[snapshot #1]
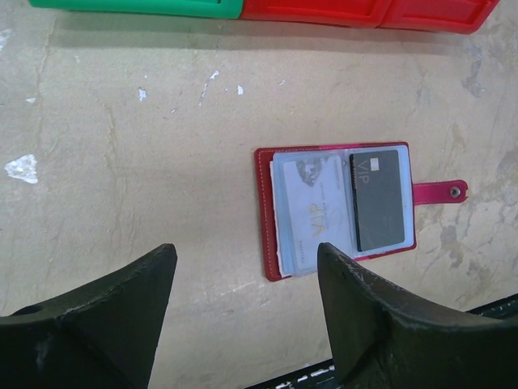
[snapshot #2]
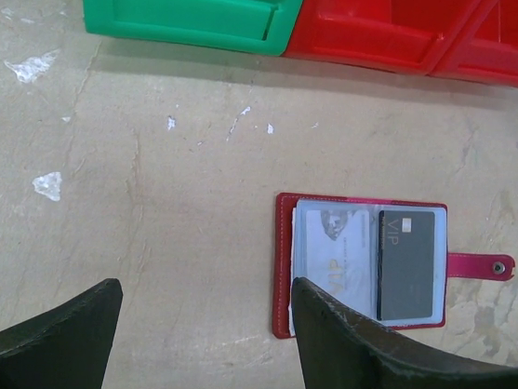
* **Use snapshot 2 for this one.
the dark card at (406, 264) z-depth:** 11 inches
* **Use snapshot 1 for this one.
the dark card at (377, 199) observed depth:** 11 inches
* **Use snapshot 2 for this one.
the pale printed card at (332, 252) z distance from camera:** 10 inches
